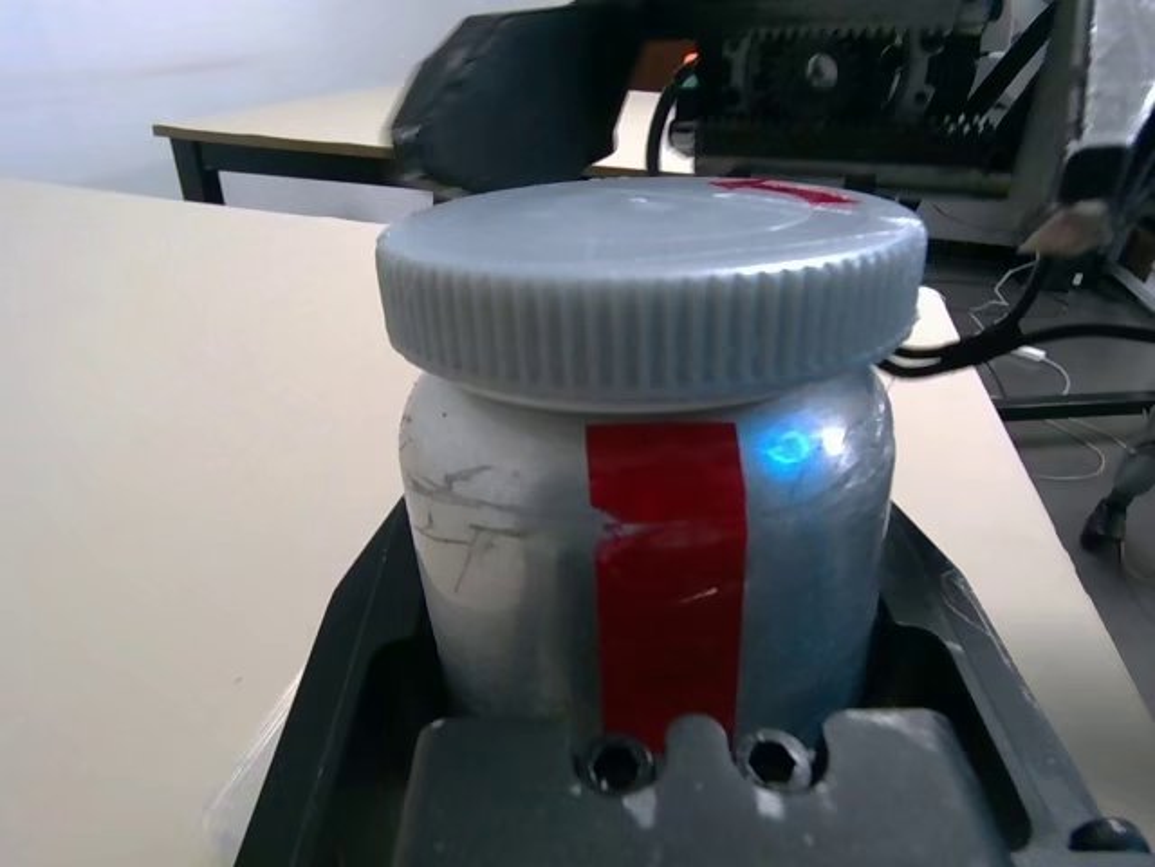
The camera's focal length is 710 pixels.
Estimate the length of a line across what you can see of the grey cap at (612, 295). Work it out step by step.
True size ≈ 5.4 cm
Edge pixels: (381, 295), (915, 295)
Size in pixels = 915 - 381 = 534 px
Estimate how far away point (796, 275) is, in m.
0.061
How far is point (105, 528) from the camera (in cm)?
28.9
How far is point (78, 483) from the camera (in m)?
0.313
